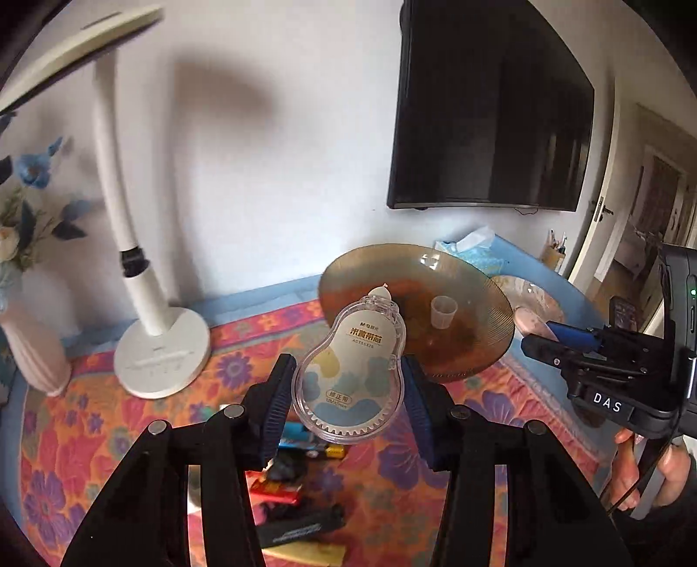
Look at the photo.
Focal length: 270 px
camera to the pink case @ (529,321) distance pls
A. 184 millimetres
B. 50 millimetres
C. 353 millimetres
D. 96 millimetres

A

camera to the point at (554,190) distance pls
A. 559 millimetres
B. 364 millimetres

A

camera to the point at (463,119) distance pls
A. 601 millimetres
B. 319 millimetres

B

